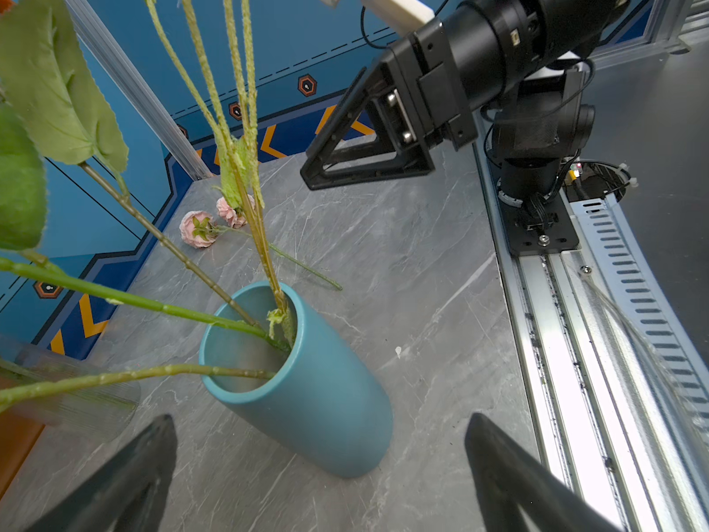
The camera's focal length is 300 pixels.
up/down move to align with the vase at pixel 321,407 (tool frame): Down by 3in.
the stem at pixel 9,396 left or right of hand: Left.
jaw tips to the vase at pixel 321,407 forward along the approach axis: 3in.
